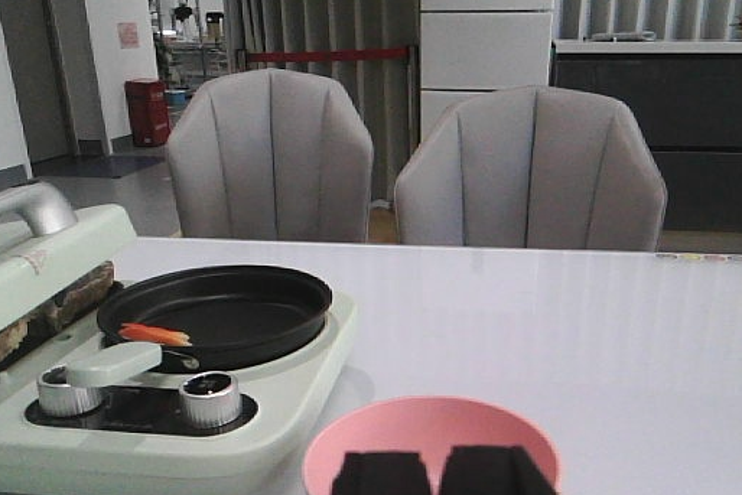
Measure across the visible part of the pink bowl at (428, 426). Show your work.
Physical span ≈ 12.8 cm
Opposite edges: (305, 458), (545, 435)
Apparent span = sqrt((545 - 305)^2 + (458 - 435)^2) = 241 px
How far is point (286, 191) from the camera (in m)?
1.809
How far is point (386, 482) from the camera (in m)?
0.103
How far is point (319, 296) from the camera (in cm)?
53.5
